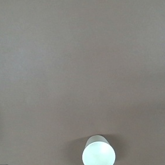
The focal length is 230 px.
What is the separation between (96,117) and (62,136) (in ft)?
0.34

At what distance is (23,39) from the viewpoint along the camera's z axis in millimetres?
591

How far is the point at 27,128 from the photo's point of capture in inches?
23.94

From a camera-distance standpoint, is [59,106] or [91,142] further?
[59,106]

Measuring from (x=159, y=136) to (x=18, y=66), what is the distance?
0.42 metres

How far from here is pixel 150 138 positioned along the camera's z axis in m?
0.61

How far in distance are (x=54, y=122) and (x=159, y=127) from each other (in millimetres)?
281

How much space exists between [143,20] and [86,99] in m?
0.25

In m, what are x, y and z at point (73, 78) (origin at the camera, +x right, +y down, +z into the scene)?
(-0.024, -0.010, 0.597)

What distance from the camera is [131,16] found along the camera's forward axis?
584mm

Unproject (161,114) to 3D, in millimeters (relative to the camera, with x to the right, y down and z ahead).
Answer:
(211, 87, 600)

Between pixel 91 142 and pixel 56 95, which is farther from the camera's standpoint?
pixel 56 95

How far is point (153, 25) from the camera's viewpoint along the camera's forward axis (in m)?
0.58

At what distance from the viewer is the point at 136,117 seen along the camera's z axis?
60.2cm

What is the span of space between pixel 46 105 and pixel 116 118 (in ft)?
0.62

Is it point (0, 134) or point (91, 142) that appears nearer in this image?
point (91, 142)

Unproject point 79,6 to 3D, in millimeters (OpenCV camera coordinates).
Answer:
(-7, -192, 584)

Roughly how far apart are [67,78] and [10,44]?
0.17m

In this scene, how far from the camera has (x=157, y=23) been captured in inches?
22.99

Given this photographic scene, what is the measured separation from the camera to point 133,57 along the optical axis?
591 mm

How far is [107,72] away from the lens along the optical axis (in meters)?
0.59
